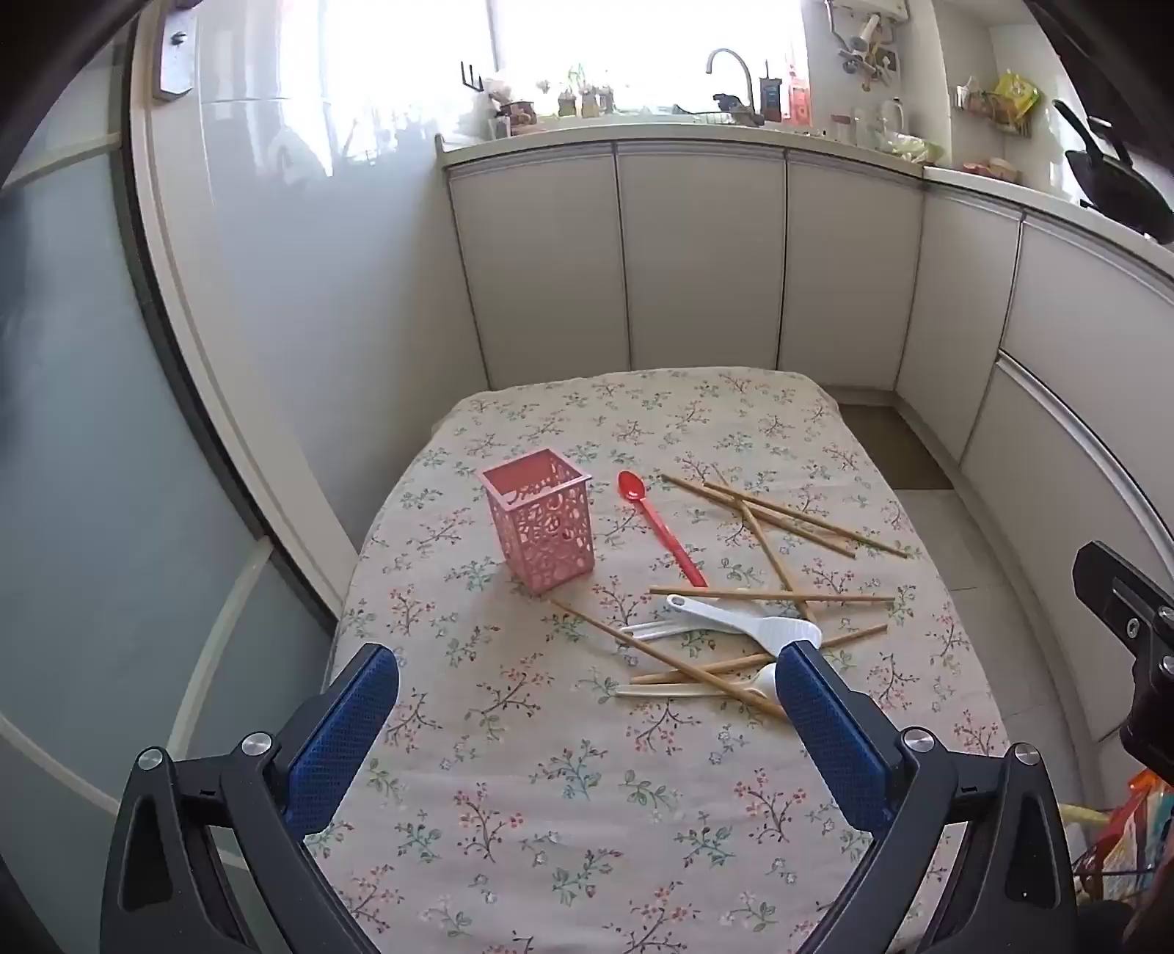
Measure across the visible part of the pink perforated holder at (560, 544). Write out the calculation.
True span ≈ 12.2 cm
Opposite edges: (527, 454), (567, 580)
Span in the image = √((567 - 527)² + (580 - 454)²) = 132 px
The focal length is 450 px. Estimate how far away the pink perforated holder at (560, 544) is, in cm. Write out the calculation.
Distance = focal length × true span / span in the image = 450 × 12.2 / 132 = 41.6 cm
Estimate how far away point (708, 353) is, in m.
1.120
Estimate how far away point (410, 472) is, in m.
0.559
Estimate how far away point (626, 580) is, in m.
0.416
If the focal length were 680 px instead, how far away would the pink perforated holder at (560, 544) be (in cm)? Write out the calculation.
Distance = focal length × true span / span in the image = 680 × 12.2 / 132 = 62.8 cm
